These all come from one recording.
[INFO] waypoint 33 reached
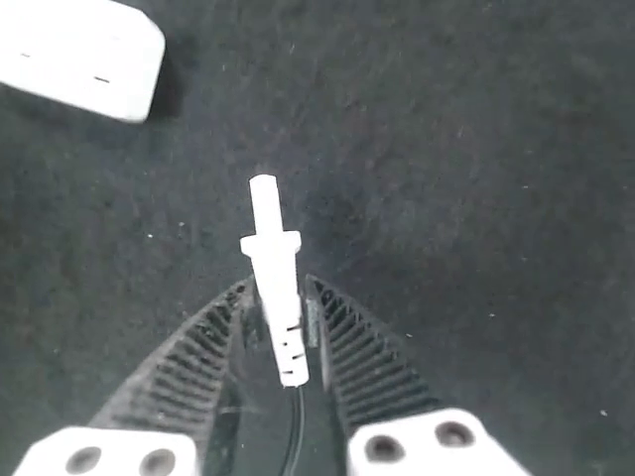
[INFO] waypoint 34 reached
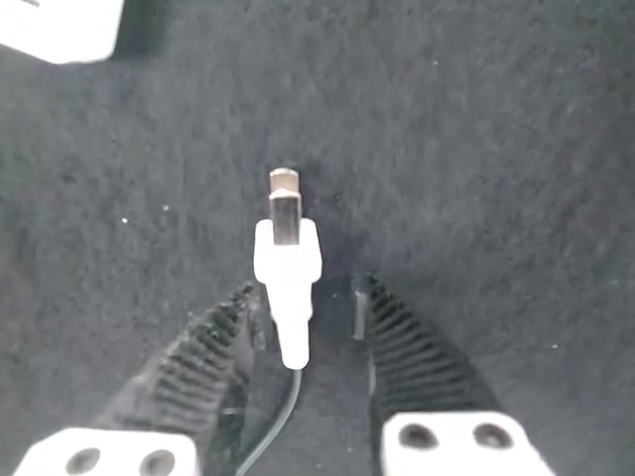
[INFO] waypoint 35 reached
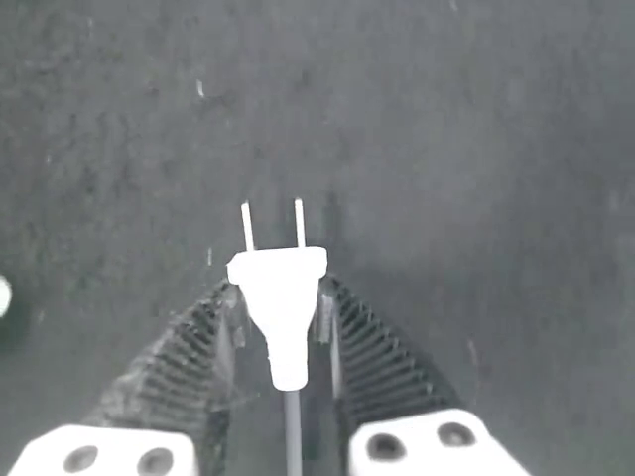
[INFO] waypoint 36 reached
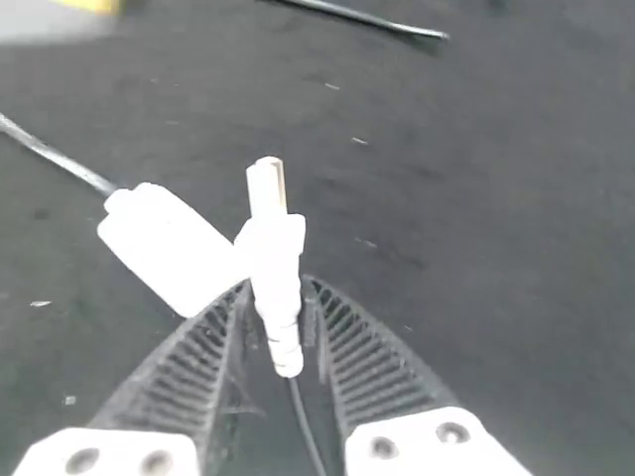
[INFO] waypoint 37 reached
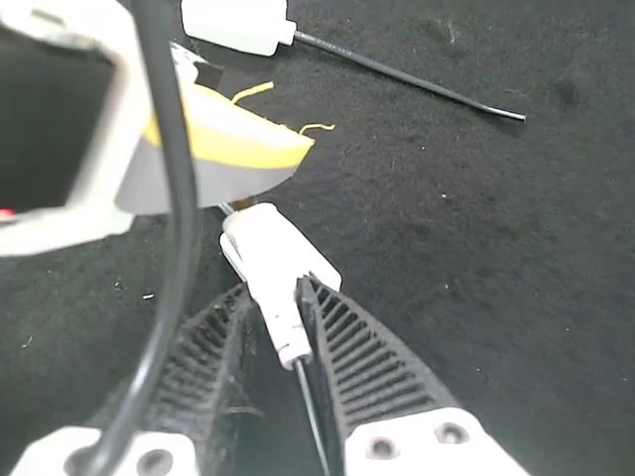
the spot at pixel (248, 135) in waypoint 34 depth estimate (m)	0.106
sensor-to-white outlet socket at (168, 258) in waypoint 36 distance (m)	0.159
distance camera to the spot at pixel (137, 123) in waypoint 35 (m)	0.117
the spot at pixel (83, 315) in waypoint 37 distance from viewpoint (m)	0.186
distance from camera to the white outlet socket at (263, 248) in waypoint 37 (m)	0.172
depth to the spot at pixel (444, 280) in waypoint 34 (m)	0.119
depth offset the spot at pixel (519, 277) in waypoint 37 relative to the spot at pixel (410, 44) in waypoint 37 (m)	-0.046
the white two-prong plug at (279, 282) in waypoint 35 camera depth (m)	0.114
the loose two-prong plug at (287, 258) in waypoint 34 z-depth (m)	0.099
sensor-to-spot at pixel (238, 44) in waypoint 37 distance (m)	0.239
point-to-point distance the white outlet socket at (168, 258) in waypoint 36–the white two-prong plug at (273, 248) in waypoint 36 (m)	0.060
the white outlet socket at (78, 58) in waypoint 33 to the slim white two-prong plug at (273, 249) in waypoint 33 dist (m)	0.076
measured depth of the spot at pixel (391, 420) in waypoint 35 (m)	0.081
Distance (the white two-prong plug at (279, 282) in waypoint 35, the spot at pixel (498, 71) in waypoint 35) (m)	0.081
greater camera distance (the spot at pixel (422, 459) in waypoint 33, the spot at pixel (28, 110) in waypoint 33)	spot at pixel (28, 110) in waypoint 33
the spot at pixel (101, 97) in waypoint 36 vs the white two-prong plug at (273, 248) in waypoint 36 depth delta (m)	0.075
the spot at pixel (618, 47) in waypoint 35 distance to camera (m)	0.122
